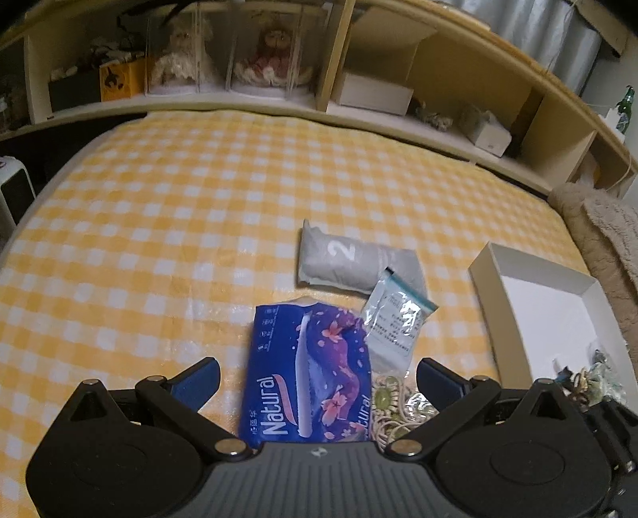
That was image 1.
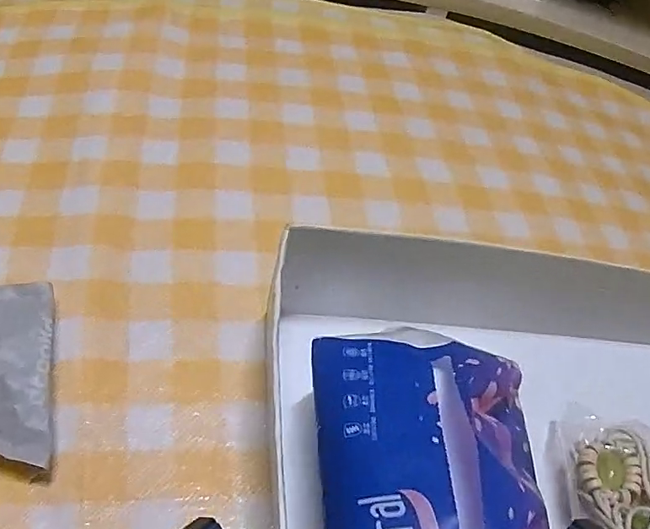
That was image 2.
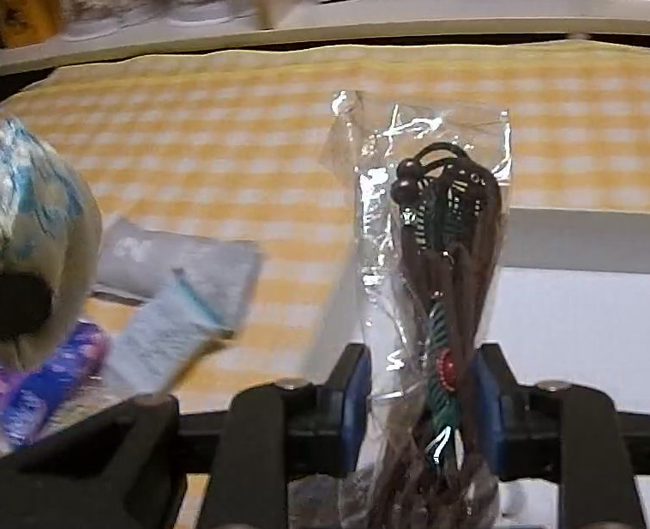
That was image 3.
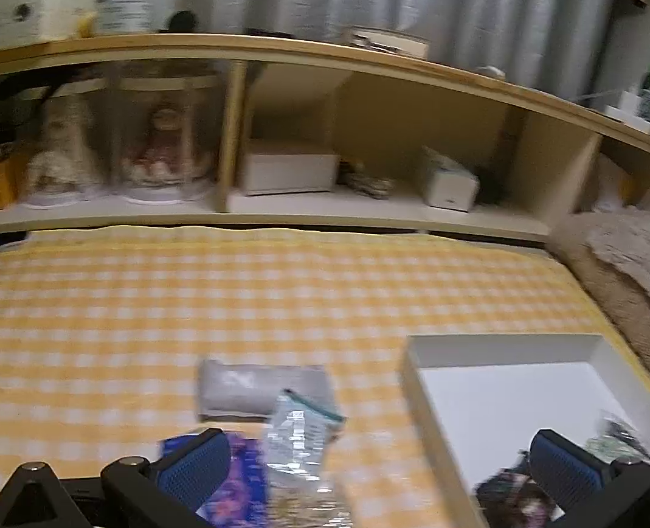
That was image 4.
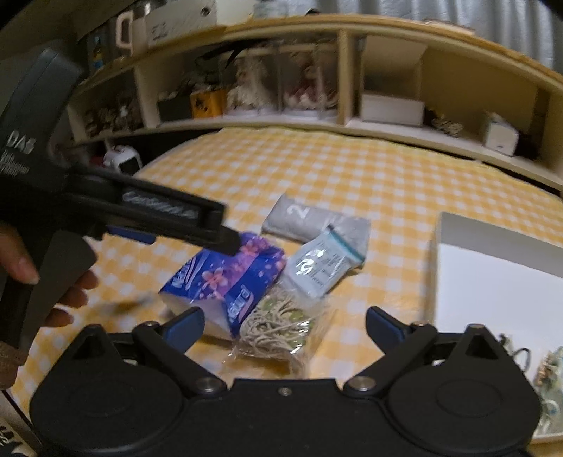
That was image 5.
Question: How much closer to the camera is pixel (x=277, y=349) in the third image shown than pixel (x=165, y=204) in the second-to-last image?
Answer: 29.9cm

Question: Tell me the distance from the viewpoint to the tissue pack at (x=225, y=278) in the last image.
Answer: 23.7cm

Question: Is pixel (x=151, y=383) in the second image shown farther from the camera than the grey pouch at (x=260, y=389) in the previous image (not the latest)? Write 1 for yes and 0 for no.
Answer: 0

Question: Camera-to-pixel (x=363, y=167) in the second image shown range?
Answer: 34.7cm

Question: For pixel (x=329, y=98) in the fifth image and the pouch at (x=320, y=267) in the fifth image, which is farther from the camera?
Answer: Pixel (x=329, y=98) in the fifth image

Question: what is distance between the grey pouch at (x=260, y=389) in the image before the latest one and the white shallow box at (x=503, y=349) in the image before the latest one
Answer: 30.4cm

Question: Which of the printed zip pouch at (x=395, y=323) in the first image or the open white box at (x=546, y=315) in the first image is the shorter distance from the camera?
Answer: The printed zip pouch

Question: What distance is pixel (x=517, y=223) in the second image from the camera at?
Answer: 34.7cm

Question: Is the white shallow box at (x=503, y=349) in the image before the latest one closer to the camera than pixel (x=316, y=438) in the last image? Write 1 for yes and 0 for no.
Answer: 0

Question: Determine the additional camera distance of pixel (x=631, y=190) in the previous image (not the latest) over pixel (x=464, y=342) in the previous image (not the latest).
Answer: 45.4cm

